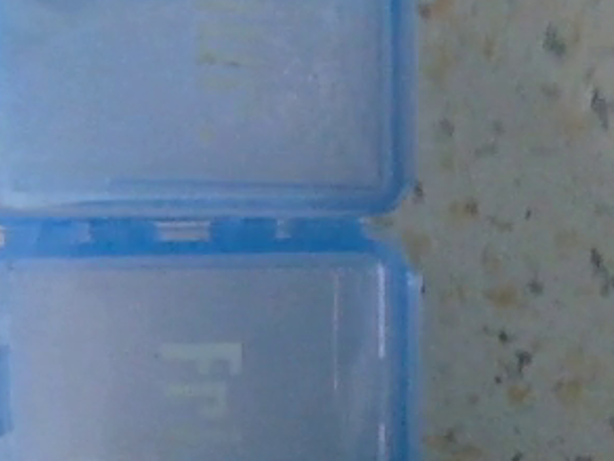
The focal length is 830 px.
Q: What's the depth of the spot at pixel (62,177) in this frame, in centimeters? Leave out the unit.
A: 6.9
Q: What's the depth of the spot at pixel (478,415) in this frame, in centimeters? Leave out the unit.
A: 12.3
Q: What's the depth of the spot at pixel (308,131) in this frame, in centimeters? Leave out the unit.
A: 7.1
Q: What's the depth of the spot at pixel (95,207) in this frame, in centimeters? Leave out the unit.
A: 6.9
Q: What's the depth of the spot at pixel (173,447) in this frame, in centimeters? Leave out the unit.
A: 6.9
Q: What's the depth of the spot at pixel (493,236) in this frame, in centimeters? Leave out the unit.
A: 12.6
